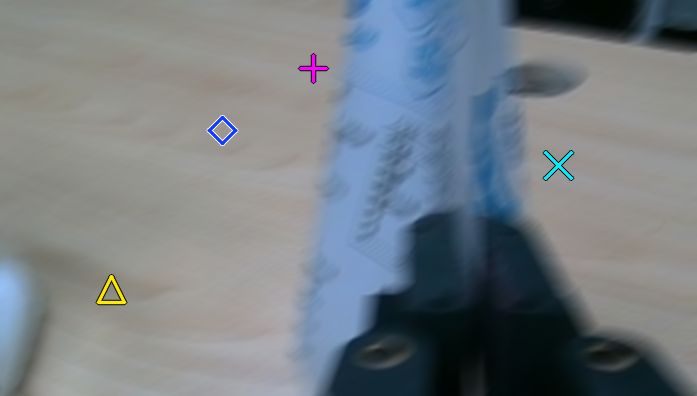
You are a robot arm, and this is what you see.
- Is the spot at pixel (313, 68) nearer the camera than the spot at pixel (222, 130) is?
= no
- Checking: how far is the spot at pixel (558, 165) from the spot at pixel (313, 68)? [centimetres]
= 19.2
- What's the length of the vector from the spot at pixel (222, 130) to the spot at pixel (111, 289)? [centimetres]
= 13.0
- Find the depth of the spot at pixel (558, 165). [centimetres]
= 29.3
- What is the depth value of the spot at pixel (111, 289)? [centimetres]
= 25.3
